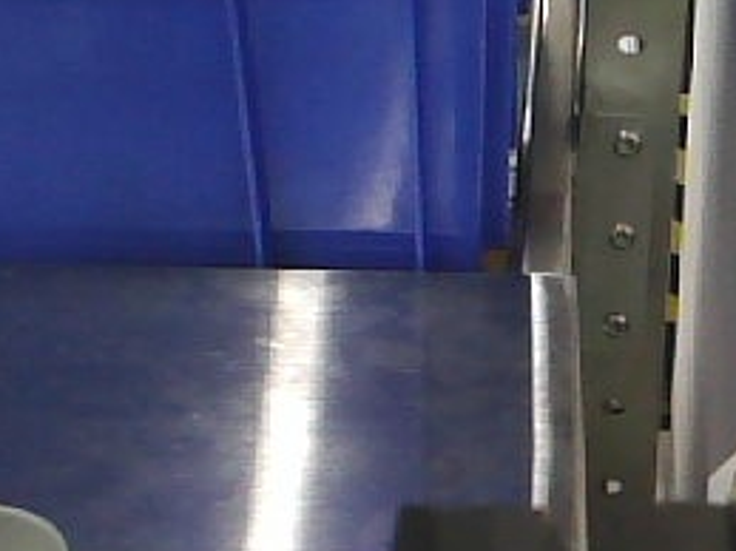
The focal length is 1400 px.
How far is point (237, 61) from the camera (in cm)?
53.3
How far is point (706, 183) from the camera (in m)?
0.95
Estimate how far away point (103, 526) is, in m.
0.40
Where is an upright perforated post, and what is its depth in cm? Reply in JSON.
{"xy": [632, 15], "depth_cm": 66.8}
